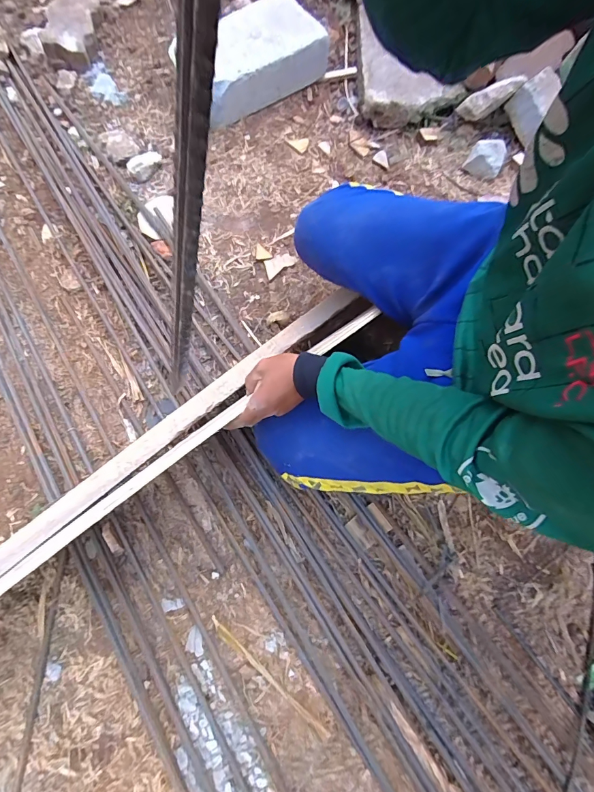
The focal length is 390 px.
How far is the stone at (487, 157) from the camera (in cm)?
97.1
